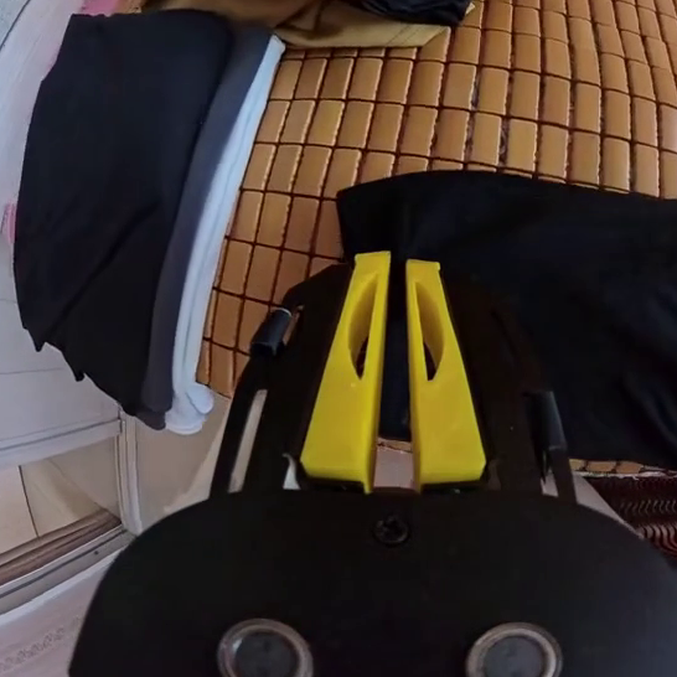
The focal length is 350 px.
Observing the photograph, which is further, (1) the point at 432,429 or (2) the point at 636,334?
(2) the point at 636,334

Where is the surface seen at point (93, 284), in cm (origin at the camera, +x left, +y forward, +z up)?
(20.1, 25.0, 3.2)

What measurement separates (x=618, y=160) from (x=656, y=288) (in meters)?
0.095

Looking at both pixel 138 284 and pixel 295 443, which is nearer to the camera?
pixel 295 443

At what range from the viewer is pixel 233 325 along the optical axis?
0.869 ft

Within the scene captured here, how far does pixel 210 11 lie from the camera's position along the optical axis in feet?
0.552

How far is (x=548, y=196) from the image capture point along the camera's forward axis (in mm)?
176

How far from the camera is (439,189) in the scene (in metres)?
0.200

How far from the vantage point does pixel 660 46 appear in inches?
5.29

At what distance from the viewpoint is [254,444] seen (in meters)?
0.074

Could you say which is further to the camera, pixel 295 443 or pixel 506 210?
pixel 506 210

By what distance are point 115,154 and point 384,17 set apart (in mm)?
218

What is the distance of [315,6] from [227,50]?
76 millimetres

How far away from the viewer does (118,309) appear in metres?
0.251

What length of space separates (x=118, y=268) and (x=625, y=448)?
38.4 cm

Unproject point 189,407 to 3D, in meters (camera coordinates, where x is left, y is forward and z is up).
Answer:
(0.131, 0.299, -0.064)

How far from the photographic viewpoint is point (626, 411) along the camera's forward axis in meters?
0.178

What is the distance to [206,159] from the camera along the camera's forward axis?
0.702 ft

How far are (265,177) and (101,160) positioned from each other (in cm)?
13.0

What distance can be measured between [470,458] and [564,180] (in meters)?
0.212

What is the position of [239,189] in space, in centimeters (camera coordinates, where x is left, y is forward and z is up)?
(8.1, 25.5, 11.3)
